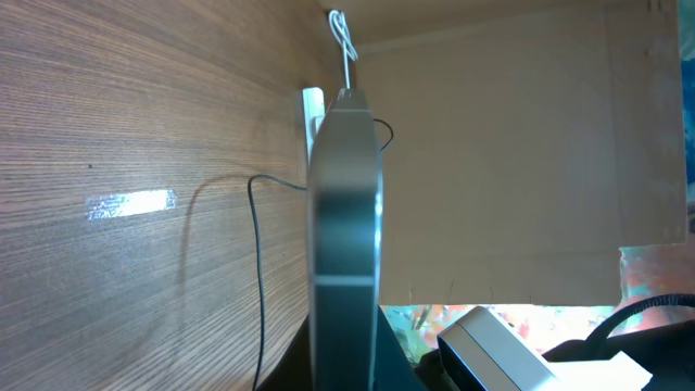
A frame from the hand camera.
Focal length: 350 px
Input: Tell me which of the point at (315, 33) and the point at (496, 110) is more distant from the lens.
Output: point at (496, 110)
Input: In terms of distance from the camera, does the point at (49, 340) exceed the point at (679, 128)? Yes or no?
Output: No.
Input: Which object has the greater depth, the point at (59, 57) or the point at (599, 254)?
Output: point at (599, 254)
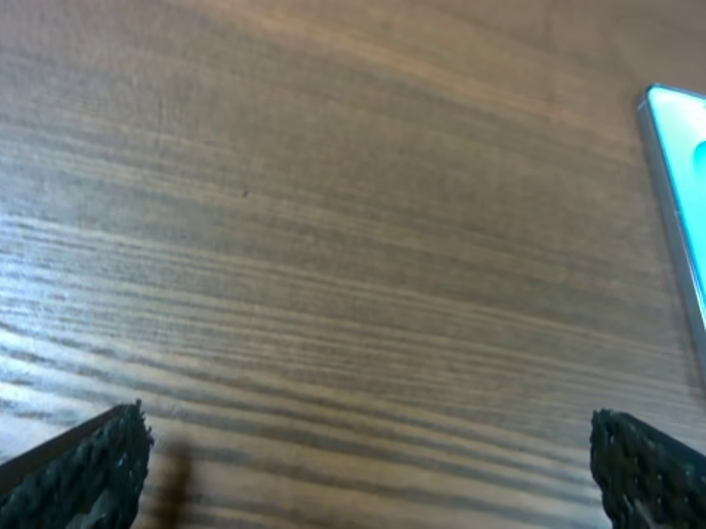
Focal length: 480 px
Input: Tell me which of the point at (168, 279) and the point at (599, 246) is more distant from the lens.
Output: point at (599, 246)
Input: In terms of distance from the camera, does the point at (136, 221) exceed the point at (439, 222)? Yes or no?
Output: No.
Input: Which object has the greater depth, the point at (99, 168) or the point at (175, 40)?
Output: point at (175, 40)
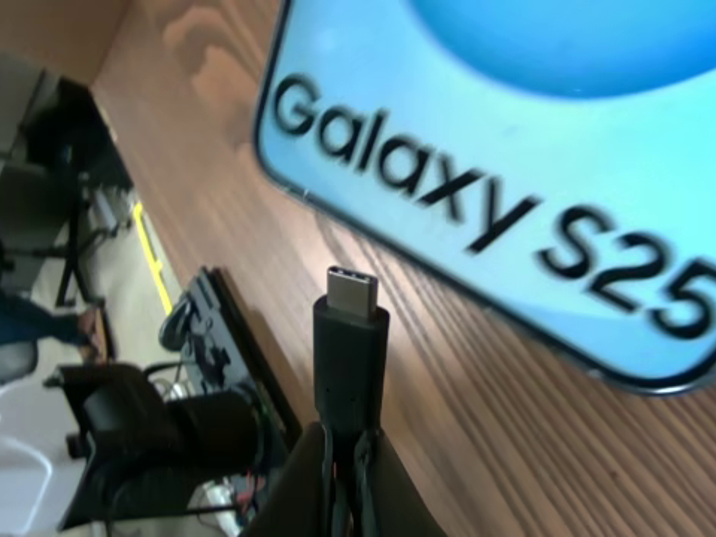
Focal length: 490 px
Input: Tell me which of the point at (345, 81) and the point at (124, 406) is more distant from the lens.
Output: point at (124, 406)
Input: In terms of distance from the camera, does the point at (412, 102) exceed the point at (530, 506)? Yes or no?
Output: No.
Input: Which object has the greater depth, the point at (443, 240) or the point at (142, 24)?
Output: point at (142, 24)
